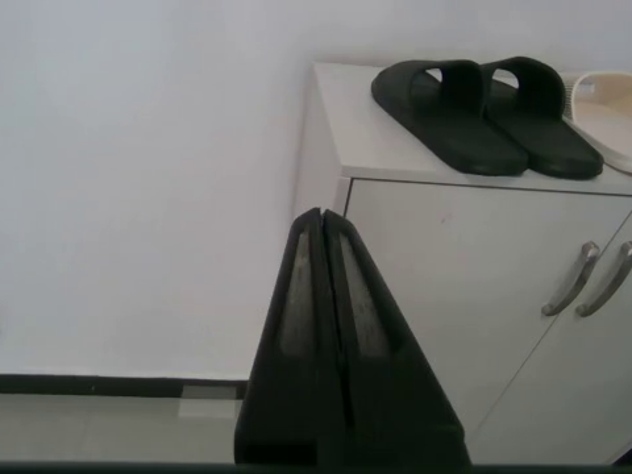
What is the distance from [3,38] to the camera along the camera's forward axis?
530 mm

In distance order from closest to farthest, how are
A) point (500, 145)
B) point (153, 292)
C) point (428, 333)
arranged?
point (500, 145), point (428, 333), point (153, 292)

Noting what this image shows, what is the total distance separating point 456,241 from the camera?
0.415 metres

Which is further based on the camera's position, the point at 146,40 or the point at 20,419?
the point at 20,419

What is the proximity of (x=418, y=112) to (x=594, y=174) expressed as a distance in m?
0.163

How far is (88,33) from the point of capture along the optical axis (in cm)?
54.1

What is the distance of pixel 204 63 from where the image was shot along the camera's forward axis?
582 mm

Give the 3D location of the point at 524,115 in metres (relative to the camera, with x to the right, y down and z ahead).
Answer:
(0.211, -0.124, 0.451)

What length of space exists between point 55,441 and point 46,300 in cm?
33.9

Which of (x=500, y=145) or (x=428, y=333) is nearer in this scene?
(x=500, y=145)

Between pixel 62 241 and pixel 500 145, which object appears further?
pixel 62 241

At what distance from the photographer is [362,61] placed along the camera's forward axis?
610mm

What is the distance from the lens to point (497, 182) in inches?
14.88

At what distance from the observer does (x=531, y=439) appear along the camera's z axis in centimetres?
70.5

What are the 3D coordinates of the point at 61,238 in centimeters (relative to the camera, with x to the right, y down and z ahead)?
(-44.4, 0.3, 71.2)

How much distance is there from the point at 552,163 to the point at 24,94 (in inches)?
25.80

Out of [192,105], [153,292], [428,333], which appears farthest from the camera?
[153,292]

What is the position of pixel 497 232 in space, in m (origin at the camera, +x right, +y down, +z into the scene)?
(0.169, -0.004, 0.415)

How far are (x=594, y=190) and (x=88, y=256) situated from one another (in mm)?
745

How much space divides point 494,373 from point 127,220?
60.5cm

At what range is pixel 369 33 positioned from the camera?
0.592 metres

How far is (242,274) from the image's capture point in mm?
801

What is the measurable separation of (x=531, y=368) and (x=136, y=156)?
632mm
